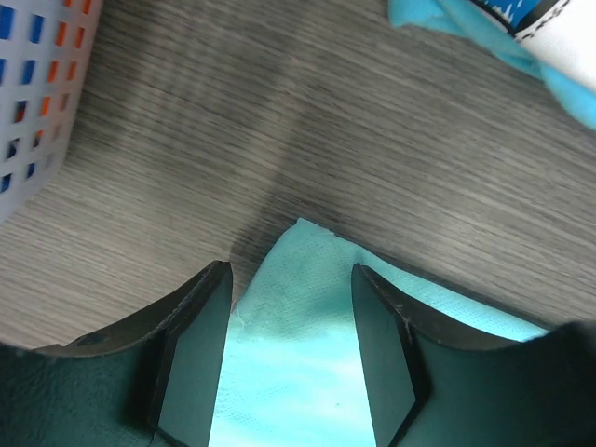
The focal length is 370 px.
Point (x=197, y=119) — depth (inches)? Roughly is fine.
6 inches
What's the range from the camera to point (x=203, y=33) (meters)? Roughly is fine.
0.13 meters
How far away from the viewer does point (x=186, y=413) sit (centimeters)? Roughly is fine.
9 centimeters
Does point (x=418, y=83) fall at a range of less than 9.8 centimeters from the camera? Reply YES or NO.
NO
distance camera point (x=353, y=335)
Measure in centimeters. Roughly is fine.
16 centimeters
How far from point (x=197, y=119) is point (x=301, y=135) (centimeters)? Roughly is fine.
4 centimeters
